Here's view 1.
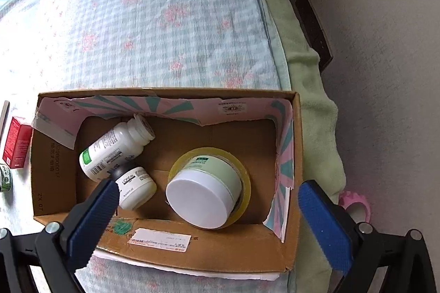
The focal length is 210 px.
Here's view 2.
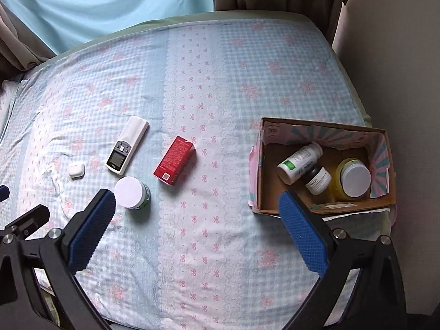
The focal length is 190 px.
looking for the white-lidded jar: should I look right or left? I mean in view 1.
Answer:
Left.
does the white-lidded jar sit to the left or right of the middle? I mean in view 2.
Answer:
Left.
